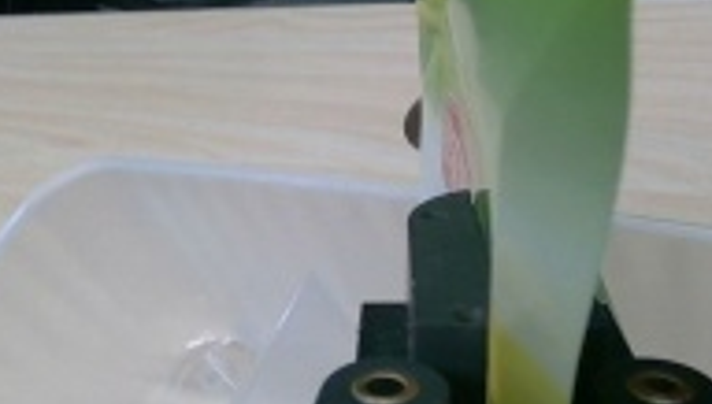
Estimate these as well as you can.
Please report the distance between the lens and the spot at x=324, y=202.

22.8 centimetres

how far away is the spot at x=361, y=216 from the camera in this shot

22.5 centimetres

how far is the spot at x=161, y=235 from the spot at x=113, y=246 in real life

1.7 centimetres

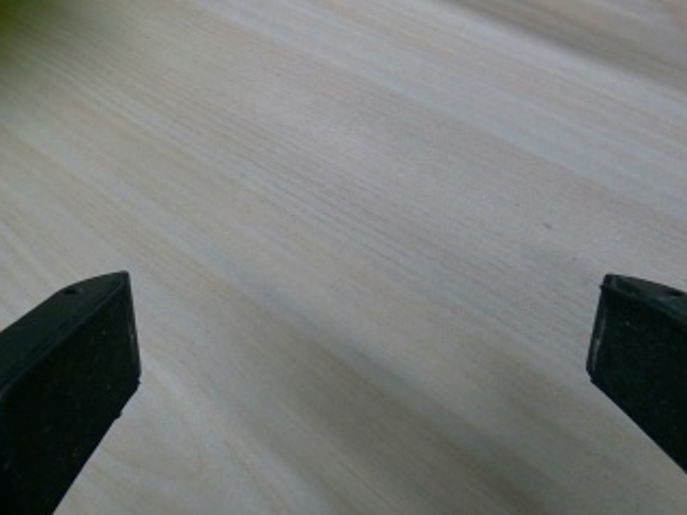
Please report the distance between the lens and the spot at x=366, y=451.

12.3 centimetres

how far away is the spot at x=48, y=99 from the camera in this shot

18.1 centimetres

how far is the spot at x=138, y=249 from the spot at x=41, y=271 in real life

3.7 centimetres

